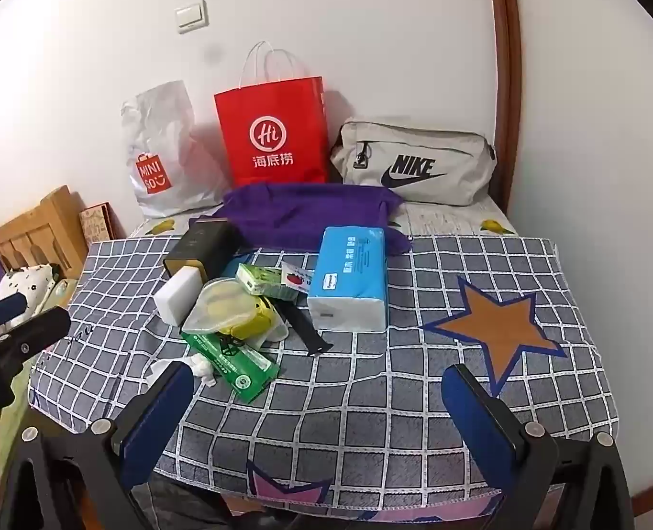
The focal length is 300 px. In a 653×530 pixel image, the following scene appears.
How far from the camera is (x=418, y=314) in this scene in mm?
363

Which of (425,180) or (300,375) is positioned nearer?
(300,375)

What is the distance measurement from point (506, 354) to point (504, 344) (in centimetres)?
1.5

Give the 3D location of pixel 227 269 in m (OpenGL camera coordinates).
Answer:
(-0.163, -0.006, -0.471)

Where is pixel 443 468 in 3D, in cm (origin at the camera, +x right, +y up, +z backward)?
(11.1, -18.7, -21.0)

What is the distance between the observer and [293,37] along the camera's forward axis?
564 millimetres

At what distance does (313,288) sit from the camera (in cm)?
33.9

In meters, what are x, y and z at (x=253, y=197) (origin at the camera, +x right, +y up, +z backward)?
(-0.167, 0.157, -0.649)

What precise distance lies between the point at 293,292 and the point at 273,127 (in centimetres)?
40.2

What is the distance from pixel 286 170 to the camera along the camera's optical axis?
657 mm

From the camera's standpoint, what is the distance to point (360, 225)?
0.540m

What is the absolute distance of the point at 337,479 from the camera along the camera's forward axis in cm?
21.3

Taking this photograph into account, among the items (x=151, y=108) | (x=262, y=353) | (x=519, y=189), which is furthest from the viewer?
(x=519, y=189)

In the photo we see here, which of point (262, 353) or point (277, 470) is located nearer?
point (277, 470)

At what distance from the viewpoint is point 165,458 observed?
0.226 meters

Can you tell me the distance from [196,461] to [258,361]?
13.5 centimetres

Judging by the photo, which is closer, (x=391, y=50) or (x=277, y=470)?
(x=277, y=470)

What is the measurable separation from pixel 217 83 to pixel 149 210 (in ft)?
1.261

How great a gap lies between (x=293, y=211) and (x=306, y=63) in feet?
1.295

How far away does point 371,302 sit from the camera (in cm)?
32.2

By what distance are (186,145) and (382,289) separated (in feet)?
1.770

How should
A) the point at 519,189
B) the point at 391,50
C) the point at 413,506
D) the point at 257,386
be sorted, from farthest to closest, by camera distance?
the point at 519,189 → the point at 391,50 → the point at 257,386 → the point at 413,506

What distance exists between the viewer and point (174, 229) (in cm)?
61.4
